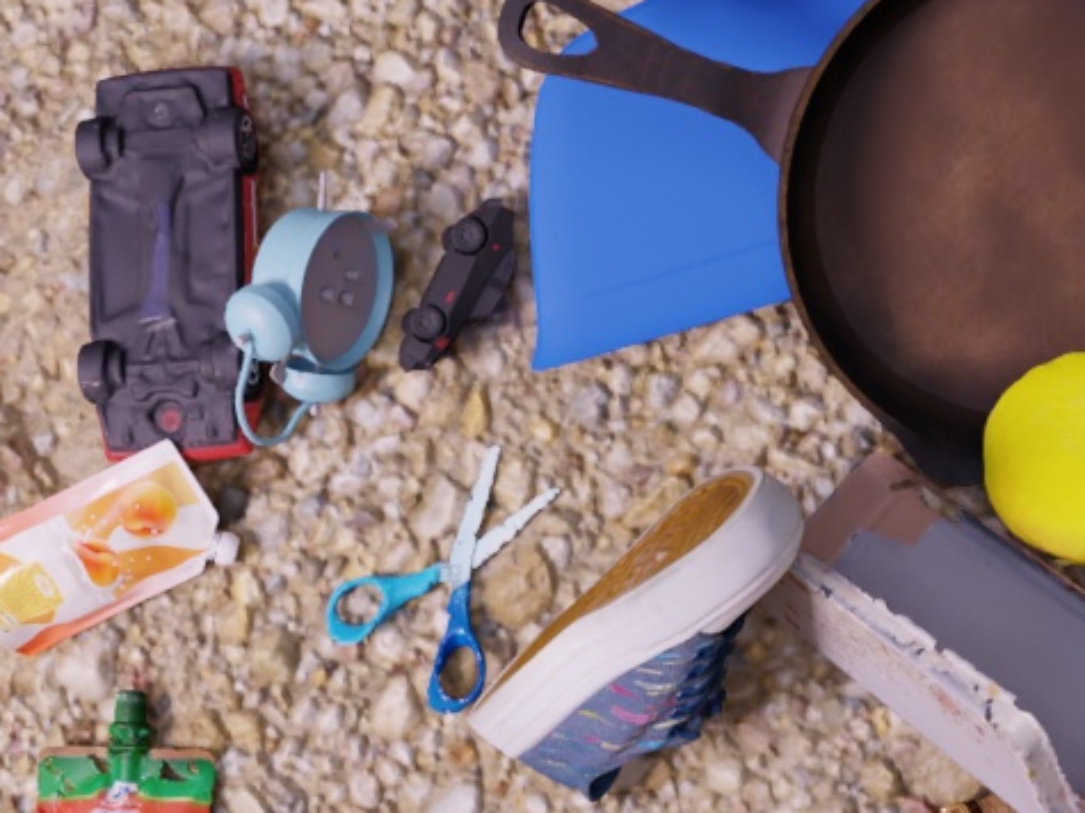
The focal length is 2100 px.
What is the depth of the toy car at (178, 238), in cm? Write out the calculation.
Edge pixels: (190, 68), (190, 460)
True span across the line of sight: about 18.6 cm
Span in pixels = 460 - 68 = 392 px
Depth = focal length * true span / span in pixels = 2100 * 18.6 / 392 = 99.6 cm
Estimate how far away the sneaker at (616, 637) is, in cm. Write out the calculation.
Edge pixels: (522, 764), (799, 499)
True span across the line of sight: about 16.2 cm
Span in pixels = sqrt((799 - 522)^2 + (764 - 499)^2) = 383 px
Depth = focal length * true span / span in pixels = 2100 * 16.2 / 383 = 88.8 cm
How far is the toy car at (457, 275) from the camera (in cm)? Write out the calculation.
Edge pixels: (501, 202), (418, 369)
True span across the line of sight: about 8.7 cm
Span in pixels = sqrt((501 - 418)^2 + (369 - 202)^2) = 186 px
Depth = focal length * true span / span in pixels = 2100 * 8.7 / 186 = 98.2 cm
